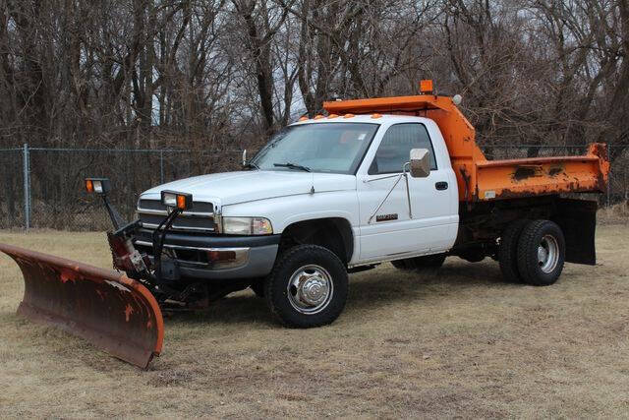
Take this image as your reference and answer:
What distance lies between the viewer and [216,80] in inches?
827

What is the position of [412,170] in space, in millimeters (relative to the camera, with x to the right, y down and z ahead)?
(889, -357, 6996)

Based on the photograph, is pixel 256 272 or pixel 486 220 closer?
pixel 256 272

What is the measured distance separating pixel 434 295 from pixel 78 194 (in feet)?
32.2

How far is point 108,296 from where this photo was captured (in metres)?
6.30

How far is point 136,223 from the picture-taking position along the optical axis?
21.5 feet

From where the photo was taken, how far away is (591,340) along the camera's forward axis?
6535 mm

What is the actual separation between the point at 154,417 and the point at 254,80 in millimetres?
16410

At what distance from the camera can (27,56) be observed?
20.2 m

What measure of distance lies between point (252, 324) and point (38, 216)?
33.0 feet

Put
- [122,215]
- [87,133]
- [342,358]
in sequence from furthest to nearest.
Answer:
1. [87,133]
2. [122,215]
3. [342,358]

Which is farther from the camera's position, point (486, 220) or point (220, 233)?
point (486, 220)

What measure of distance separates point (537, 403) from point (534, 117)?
49.7ft

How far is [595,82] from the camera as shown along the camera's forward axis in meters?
21.2

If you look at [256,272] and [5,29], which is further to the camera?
[5,29]

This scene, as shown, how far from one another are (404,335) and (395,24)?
35.9 feet

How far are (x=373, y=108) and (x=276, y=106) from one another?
13.2 metres

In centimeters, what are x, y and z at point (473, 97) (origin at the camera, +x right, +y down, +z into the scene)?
(364, -257, 1762)

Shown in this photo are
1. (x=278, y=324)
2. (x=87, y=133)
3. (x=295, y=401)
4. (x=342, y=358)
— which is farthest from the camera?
(x=87, y=133)

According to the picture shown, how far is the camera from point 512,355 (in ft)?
20.0

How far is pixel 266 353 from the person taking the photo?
612cm

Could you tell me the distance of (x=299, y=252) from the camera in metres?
6.84

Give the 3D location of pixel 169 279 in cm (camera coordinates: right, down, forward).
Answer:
(-125, 60, 663)
